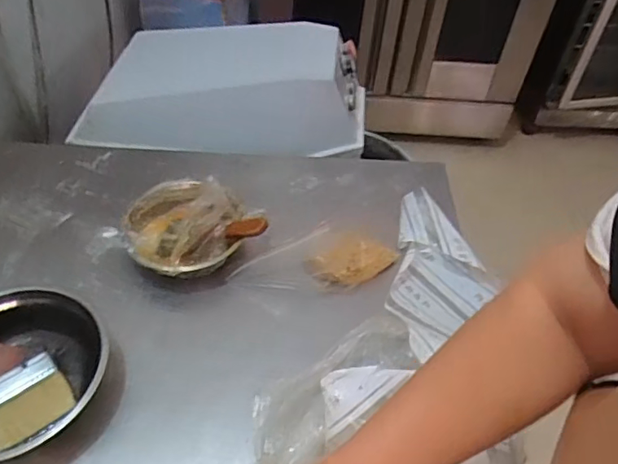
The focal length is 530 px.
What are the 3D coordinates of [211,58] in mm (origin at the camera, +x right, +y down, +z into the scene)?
(-221, -393, 1192)

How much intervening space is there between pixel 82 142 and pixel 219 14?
0.773 m

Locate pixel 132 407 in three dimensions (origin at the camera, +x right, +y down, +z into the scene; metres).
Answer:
(-0.198, 0.197, 0.586)

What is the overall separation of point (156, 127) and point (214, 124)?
115 mm

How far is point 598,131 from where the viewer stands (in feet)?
7.069

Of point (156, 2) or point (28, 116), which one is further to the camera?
point (156, 2)

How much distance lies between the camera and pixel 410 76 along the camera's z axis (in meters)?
1.947

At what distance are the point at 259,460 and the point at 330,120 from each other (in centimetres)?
72.1

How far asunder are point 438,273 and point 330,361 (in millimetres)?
227

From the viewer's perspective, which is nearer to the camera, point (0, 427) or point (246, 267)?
point (0, 427)

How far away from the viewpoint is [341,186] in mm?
838

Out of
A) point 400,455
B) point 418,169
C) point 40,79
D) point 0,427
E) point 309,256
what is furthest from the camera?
point 40,79

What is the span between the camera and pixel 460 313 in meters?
0.678

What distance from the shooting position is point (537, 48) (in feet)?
6.167

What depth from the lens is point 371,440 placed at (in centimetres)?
39.1

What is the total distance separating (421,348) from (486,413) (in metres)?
0.192

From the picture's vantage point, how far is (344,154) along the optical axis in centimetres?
104.3

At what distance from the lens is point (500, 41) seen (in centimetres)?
185.0

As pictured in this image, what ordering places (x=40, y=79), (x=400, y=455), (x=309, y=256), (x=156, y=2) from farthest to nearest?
(x=156, y=2) > (x=40, y=79) > (x=309, y=256) > (x=400, y=455)

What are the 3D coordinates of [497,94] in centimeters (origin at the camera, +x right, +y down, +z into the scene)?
(72.1, -52.3, 201.4)

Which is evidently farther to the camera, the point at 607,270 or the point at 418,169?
the point at 418,169

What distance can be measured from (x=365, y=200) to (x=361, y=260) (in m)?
0.149

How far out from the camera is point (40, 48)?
1.179 metres
